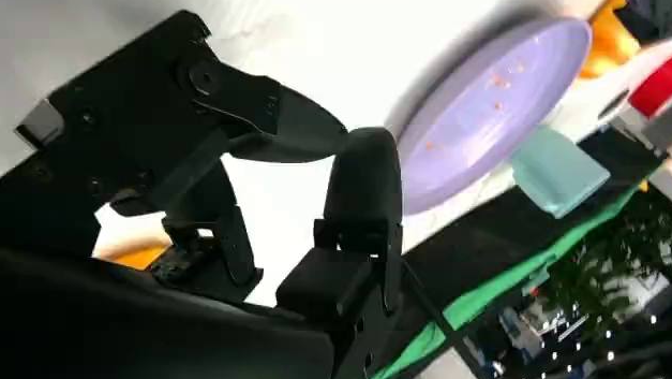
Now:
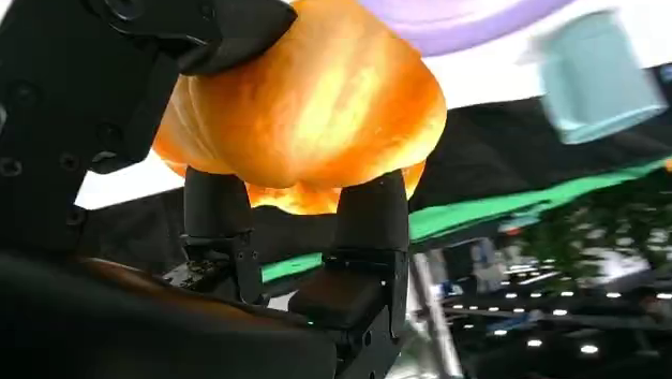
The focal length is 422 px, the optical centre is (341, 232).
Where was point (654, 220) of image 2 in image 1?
[651, 236]
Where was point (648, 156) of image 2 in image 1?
[619, 192]
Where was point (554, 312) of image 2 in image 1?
[608, 357]
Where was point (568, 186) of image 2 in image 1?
[564, 239]
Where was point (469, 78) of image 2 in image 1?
[466, 194]
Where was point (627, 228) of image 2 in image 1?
[629, 252]
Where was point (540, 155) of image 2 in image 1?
[532, 222]
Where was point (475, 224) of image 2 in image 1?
[500, 297]
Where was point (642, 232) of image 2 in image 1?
[647, 250]
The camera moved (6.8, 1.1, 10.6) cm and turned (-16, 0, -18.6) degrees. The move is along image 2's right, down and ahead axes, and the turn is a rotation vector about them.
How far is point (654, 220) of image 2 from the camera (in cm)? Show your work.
Same point in image 1: (651, 236)
Lens distortion: small
With the camera's turn undone = (651, 236) rotated by (16, 0, 18.6) degrees = (653, 219)
Shift in x = 653 − 654 = -1 px, too small to triangulate
Depth ≈ 353.1 cm
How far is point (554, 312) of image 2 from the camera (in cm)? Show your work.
Same point in image 1: (608, 357)
Lens distortion: small
With the camera's turn undone = (608, 357) rotated by (16, 0, 18.6) degrees = (558, 310)
Shift in x = 558 − 554 = 4 px, too small to triangulate
Depth ≈ 501.9 cm
